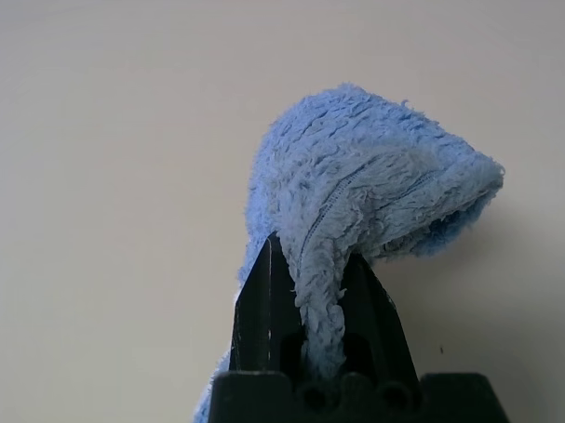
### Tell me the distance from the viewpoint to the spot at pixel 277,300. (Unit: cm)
9.0 cm

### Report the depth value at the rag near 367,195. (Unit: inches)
4.1 in

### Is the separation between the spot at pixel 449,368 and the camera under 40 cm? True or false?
True

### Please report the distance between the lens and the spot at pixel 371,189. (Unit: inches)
4.2 in

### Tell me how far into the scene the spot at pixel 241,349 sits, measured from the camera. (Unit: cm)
7.9 cm

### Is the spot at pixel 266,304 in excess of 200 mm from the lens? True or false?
False

